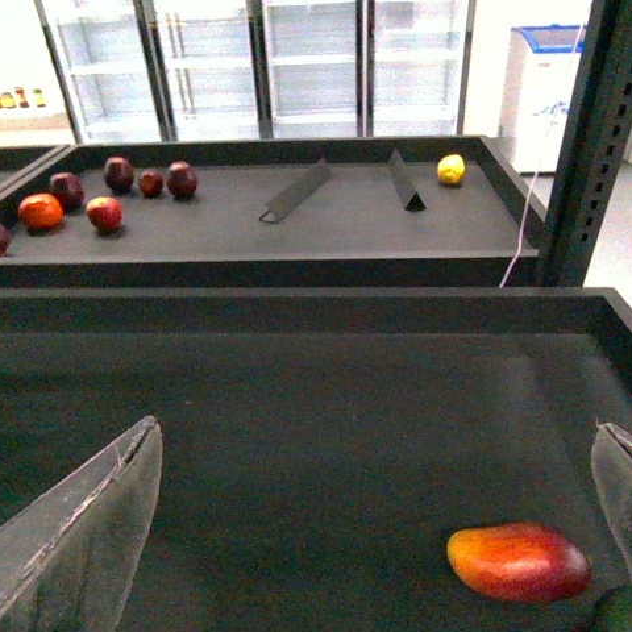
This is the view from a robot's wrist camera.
Q1. The oblong orange-red fruit at pixel (522, 562): how long?
A1. 11.9 cm.

